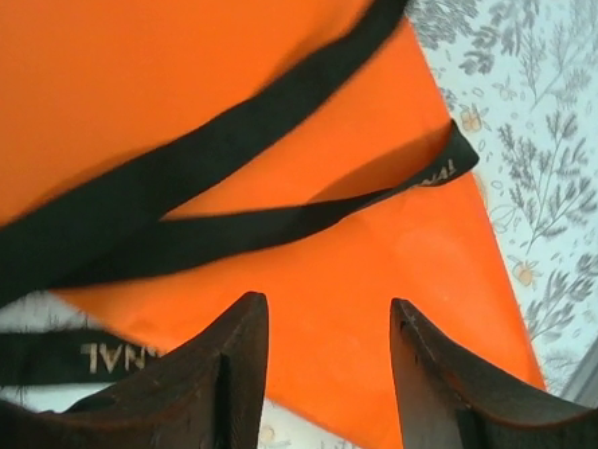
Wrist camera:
Prompt: Camera-to-point at (x=49, y=213) range? Report lengths in m. Round it.
Response: 0.19

Prompt: Which sits further from the lens, the point at (x=78, y=243) or the point at (x=210, y=75)?
Response: point at (x=210, y=75)

Prompt: What's the range from the camera to the point at (x=548, y=308)? Report lengths in m. Round it.
Response: 0.35

Prompt: Quick one: depth of the point at (x=35, y=272)? Report lengths in m. Round it.
Response: 0.19

Prompt: distance from camera to the point at (x=192, y=248)? Report lengths in m. Round it.
Response: 0.21

